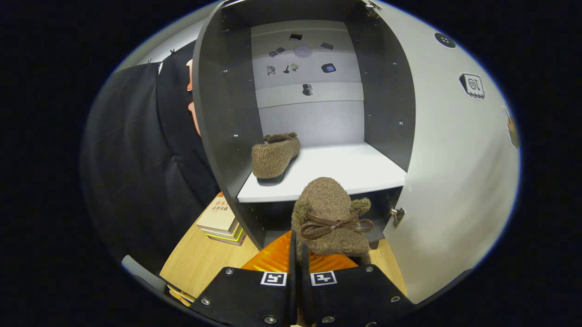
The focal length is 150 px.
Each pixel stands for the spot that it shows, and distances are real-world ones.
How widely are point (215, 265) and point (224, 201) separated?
17.9cm

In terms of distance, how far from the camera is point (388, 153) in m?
0.30

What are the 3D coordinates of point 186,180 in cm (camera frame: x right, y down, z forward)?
(-64.4, 11.4, 77.3)

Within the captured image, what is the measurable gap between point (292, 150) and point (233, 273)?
0.889 feet

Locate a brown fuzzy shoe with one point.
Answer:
[331,214]

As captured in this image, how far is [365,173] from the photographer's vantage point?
0.26m

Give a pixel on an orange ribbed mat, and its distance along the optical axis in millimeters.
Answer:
[274, 259], 89 millimeters

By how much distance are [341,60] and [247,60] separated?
0.876 feet

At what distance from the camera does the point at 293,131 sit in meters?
0.44

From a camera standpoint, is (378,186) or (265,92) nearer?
(378,186)

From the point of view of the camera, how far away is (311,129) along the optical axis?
0.44m

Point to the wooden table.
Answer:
(201,260)

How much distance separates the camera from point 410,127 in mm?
202

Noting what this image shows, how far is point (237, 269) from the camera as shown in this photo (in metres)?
0.06

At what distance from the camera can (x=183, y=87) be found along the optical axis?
0.56m

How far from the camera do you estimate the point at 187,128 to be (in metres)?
0.65

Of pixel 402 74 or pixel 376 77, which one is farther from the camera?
pixel 376 77

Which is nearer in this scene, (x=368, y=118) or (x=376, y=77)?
(x=376, y=77)

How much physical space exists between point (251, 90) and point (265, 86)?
50 millimetres

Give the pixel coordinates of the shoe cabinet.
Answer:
(228, 112)

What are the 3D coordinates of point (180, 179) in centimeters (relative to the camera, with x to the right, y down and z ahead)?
(-67.3, 10.5, 74.4)
